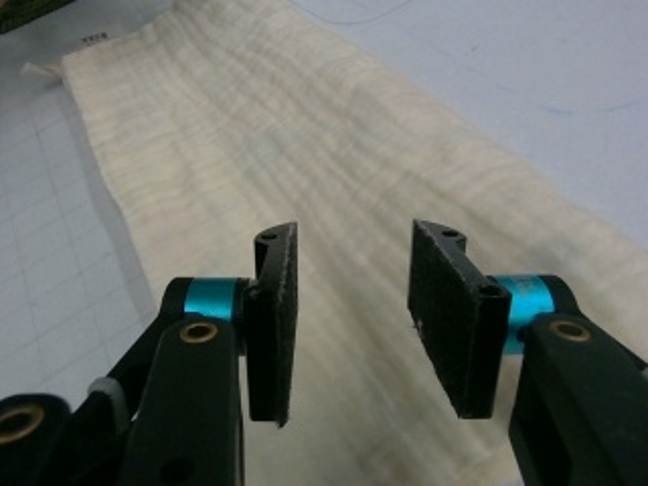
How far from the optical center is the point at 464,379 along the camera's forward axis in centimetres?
7.2

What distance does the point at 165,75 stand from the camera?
0.259 metres

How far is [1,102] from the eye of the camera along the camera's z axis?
0.278 meters

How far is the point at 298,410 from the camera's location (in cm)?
13.9

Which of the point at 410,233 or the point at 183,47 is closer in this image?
the point at 410,233

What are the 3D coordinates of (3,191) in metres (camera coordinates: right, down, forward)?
(-0.171, -0.028, 0.227)

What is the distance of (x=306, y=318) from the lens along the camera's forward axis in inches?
6.12

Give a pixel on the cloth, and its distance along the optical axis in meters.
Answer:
[286,130], 0.212 meters

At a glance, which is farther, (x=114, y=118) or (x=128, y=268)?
(x=114, y=118)

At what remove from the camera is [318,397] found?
0.139 m

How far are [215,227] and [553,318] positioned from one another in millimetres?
144

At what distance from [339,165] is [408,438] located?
11.3 centimetres

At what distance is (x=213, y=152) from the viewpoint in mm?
213

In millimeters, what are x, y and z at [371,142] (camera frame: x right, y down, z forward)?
(21, -44, 194)

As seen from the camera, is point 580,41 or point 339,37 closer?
point 580,41

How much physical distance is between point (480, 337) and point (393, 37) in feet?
0.693

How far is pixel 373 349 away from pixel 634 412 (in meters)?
0.097

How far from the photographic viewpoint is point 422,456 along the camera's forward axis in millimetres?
126
